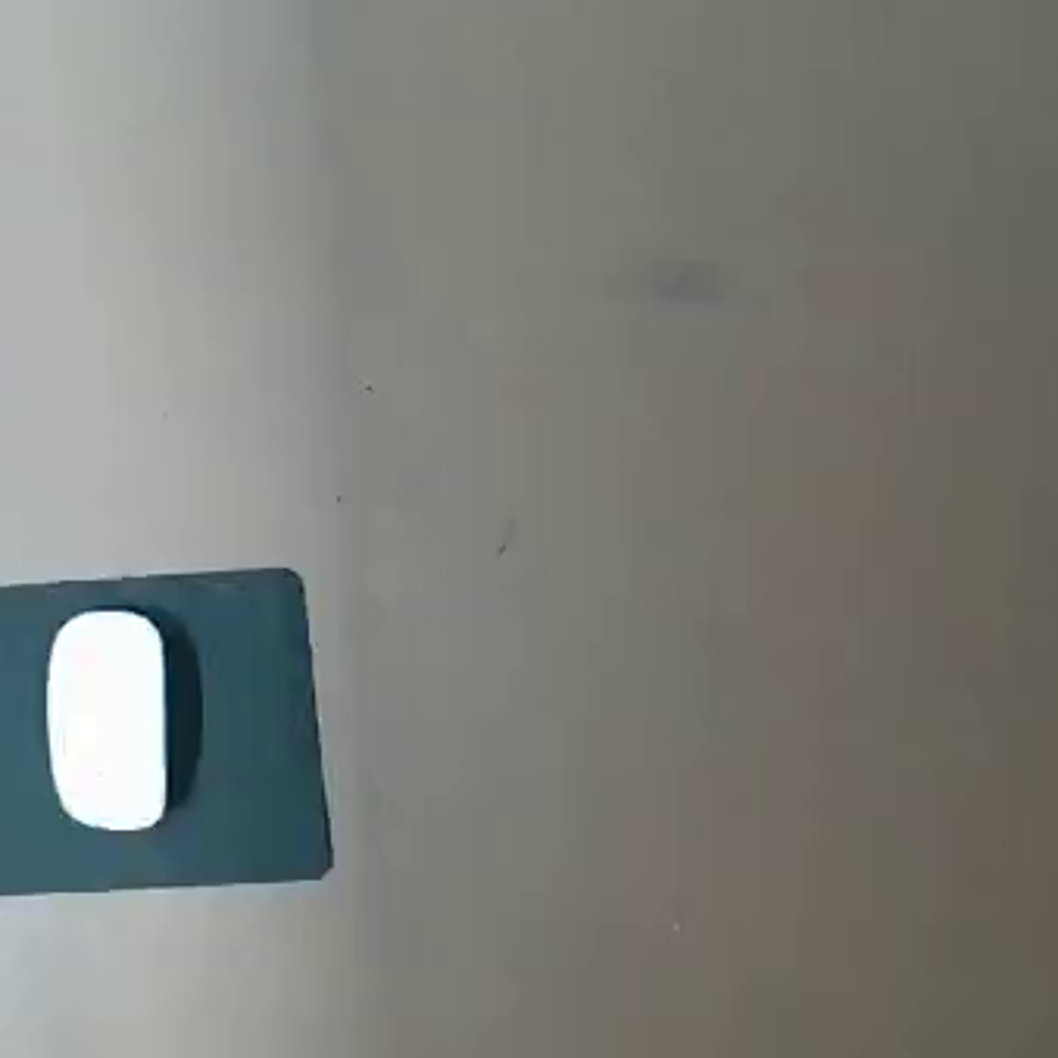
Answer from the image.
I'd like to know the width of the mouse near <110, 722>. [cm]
~6.1 centimetres
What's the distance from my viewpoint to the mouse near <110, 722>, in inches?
~23.9 inches
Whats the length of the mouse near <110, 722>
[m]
~0.110 metres
